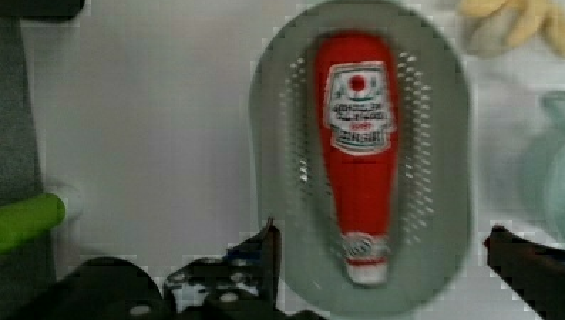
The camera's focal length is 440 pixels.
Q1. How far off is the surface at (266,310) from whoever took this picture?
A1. About 9.7 centimetres.

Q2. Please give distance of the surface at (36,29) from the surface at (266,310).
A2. About 40.1 centimetres.

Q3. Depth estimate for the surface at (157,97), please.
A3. About 40.4 centimetres.

